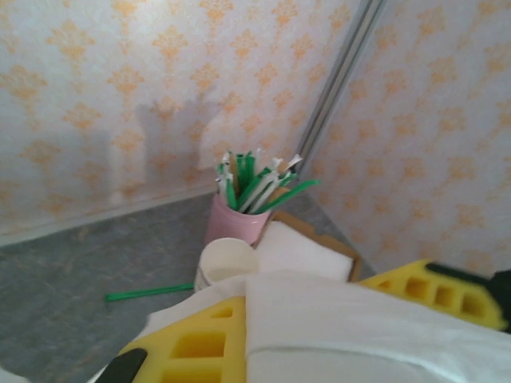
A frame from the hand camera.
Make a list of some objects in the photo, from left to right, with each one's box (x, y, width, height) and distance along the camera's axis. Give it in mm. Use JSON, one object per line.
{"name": "green straw", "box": [105, 283, 89, 19], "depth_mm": 540}
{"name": "white paper cup", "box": [194, 238, 64, 54], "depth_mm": 453}
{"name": "pink cup", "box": [204, 194, 67, 51], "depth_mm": 569}
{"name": "green straw", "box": [226, 179, 11, 32], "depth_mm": 518}
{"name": "green straw", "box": [236, 154, 11, 41], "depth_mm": 578}
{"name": "green straw", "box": [245, 152, 10, 36], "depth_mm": 587}
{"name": "green straw", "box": [254, 180, 66, 35], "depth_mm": 536}
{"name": "brown cardboard box", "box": [268, 211, 93, 71], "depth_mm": 711}

